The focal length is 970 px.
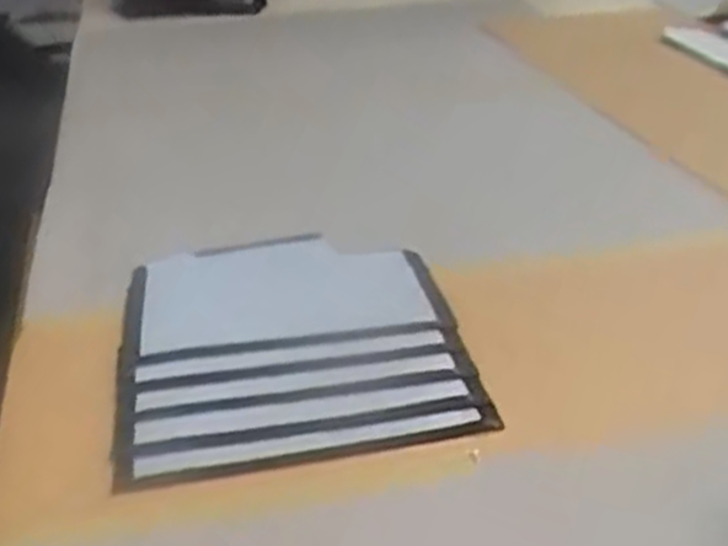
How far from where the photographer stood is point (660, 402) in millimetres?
847

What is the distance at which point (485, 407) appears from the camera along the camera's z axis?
0.446 metres

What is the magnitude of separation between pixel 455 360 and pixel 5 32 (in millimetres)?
2041

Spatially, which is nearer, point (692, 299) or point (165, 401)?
point (165, 401)

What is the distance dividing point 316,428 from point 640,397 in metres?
0.497

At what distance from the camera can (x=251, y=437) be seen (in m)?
0.432

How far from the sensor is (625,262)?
0.755m

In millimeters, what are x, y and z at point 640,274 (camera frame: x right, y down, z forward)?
(213, 1, 749)

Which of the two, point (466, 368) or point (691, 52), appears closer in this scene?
point (466, 368)

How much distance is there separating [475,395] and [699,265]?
281 millimetres

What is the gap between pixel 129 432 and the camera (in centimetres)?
43.9

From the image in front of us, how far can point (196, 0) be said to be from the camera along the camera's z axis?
120.7 centimetres

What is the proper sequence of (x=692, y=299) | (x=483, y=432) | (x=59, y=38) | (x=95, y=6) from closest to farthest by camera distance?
(x=483, y=432) < (x=692, y=299) < (x=95, y=6) < (x=59, y=38)

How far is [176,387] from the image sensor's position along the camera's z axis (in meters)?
0.465

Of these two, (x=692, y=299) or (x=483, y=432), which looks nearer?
(x=483, y=432)

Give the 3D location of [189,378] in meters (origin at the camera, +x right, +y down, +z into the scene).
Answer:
(-0.084, 0.051, 0.473)

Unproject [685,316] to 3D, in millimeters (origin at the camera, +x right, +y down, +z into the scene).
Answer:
(243, 33, 731)

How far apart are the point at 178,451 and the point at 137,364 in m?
0.070

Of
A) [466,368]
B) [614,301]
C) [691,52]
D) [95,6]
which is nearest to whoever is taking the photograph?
[466,368]

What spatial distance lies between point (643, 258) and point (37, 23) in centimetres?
183.8

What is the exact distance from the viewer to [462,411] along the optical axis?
1.454 ft

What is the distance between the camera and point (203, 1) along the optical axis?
1200 millimetres

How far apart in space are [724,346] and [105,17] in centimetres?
83.7
